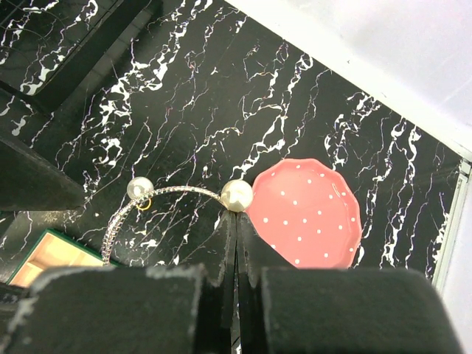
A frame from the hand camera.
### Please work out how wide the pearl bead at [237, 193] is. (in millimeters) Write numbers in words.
Fifteen millimetres.

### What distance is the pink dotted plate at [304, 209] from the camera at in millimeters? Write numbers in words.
Four hundred fifty-five millimetres.

